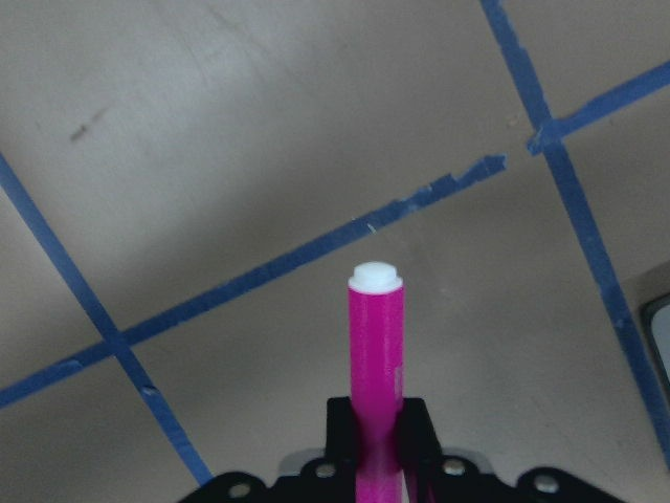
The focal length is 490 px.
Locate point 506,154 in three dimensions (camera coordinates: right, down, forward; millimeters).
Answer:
(76, -45, 219)

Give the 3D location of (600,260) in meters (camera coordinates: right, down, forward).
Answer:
(0.125, 0.003, 0.230)

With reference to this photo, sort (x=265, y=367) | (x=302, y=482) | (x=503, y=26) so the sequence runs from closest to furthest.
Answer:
(x=302, y=482), (x=503, y=26), (x=265, y=367)

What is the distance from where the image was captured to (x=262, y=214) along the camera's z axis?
9.00 inches

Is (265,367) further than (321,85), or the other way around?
(265,367)

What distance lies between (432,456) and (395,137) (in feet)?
0.46

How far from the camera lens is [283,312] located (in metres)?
0.24

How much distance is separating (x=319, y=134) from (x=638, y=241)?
157mm

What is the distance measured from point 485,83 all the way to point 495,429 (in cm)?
17.4

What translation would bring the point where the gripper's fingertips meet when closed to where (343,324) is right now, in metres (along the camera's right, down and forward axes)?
(-0.009, -0.022, 0.082)

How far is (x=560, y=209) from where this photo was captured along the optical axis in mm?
225

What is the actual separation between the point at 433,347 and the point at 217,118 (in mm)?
151

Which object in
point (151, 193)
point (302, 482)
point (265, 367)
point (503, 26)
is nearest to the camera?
point (302, 482)

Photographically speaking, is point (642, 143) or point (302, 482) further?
point (642, 143)

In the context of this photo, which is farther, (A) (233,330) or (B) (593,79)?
(A) (233,330)

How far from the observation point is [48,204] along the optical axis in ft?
0.75

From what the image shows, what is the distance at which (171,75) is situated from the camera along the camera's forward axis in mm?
214

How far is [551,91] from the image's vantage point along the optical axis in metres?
0.21

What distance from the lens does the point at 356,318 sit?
5.65 inches

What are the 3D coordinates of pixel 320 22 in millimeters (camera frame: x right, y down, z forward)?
(-7, -98, 206)

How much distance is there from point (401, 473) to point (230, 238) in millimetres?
131

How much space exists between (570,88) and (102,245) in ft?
0.74

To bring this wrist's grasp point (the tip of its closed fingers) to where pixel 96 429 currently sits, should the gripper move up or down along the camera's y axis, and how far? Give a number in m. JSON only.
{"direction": "down", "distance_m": 0.037}

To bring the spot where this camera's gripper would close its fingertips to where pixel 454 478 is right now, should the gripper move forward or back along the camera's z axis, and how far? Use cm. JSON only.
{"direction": "back", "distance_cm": 5.2}

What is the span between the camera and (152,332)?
9.69 inches

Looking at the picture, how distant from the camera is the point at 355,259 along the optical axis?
23.3 cm

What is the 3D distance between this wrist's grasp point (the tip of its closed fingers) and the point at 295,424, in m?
0.11
